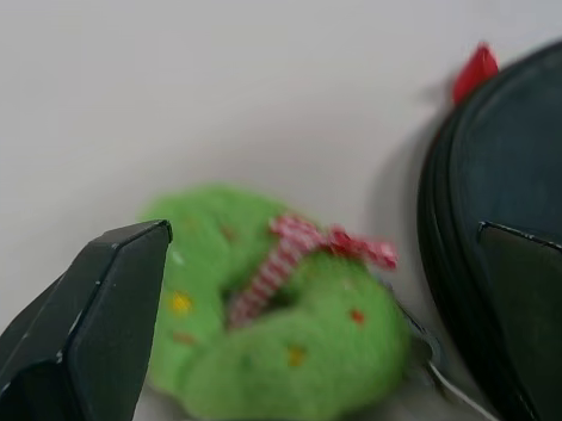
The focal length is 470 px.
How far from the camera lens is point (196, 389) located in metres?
0.12

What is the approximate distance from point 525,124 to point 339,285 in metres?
0.10

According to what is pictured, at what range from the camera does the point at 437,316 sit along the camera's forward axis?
0.471 feet

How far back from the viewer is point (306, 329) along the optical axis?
118 mm

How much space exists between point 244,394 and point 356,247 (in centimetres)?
5.1

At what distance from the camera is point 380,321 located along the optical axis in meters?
0.12

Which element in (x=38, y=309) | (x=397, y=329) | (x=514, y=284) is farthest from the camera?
(x=397, y=329)

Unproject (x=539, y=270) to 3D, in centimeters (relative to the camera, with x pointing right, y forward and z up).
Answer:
(4.6, 8.3, -1.1)

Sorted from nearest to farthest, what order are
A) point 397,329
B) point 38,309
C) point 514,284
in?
point 38,309, point 514,284, point 397,329

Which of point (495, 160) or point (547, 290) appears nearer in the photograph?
point (547, 290)

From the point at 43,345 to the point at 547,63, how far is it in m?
0.19

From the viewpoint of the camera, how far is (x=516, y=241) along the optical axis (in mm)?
92

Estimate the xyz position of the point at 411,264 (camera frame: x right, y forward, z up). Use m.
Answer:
(0.044, 0.159, -0.018)

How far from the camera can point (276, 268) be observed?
0.13m

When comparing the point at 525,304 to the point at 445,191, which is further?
the point at 445,191

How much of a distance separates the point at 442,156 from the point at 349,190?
3.5cm

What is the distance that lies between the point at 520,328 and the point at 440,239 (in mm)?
57

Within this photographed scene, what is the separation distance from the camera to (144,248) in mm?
88

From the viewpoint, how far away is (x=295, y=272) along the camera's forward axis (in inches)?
5.29

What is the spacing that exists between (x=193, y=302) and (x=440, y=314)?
7.3cm

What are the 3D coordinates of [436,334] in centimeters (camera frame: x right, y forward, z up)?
(4.5, 13.9, -3.6)

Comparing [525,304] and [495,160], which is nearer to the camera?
[525,304]

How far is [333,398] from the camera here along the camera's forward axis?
11.3 cm
